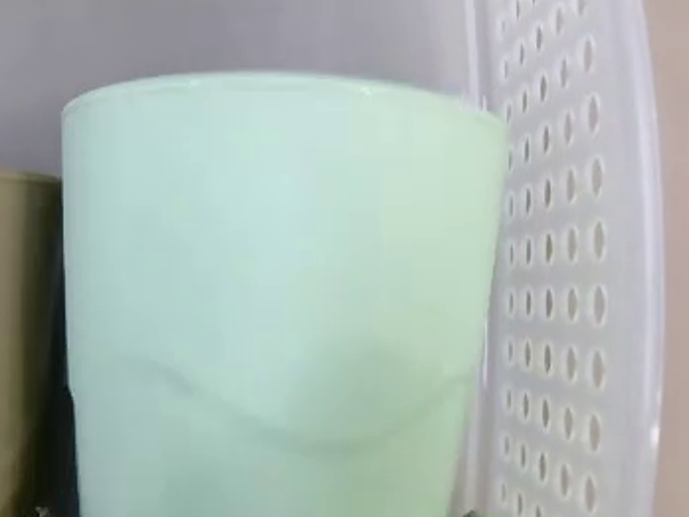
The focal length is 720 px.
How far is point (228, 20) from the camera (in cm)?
19.3
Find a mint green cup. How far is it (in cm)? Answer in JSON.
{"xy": [282, 232], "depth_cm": 9.8}
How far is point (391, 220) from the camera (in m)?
0.100
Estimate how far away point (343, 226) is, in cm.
9.8
